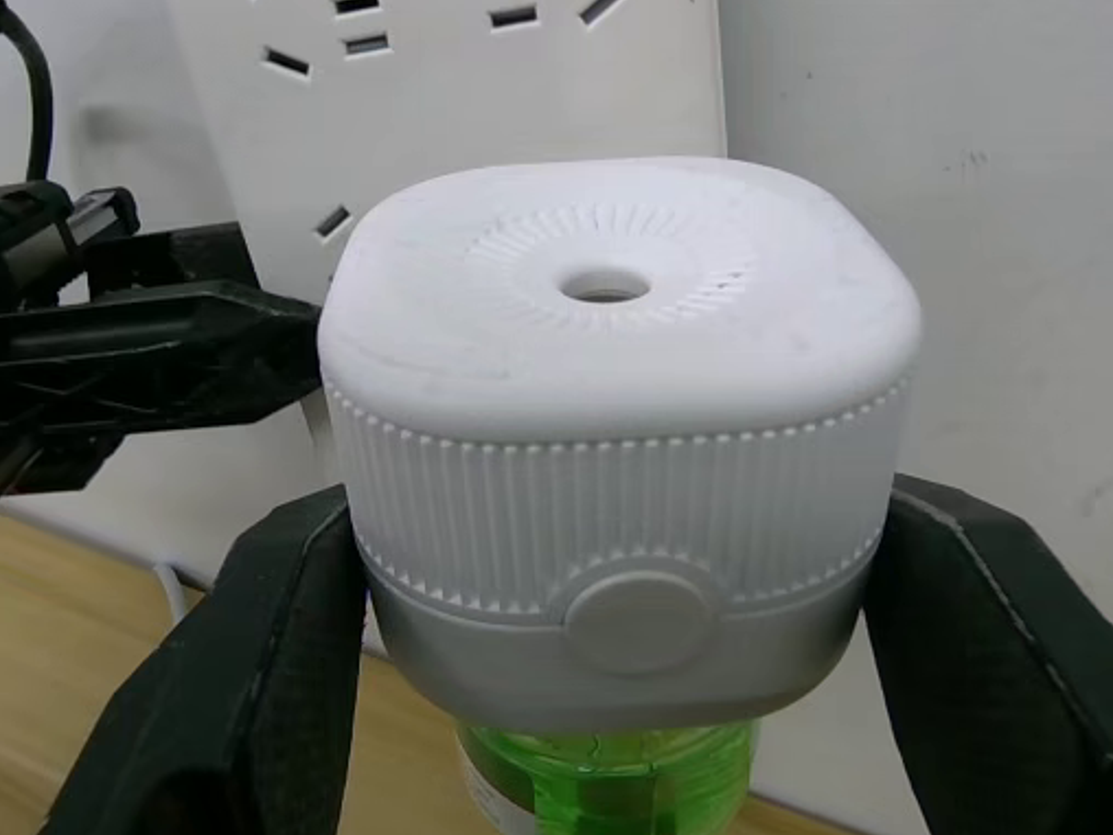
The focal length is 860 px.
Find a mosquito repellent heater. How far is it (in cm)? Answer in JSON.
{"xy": [621, 426], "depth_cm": 6.8}
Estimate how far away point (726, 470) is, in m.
0.071
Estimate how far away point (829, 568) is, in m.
0.079
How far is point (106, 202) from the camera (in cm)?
19.9
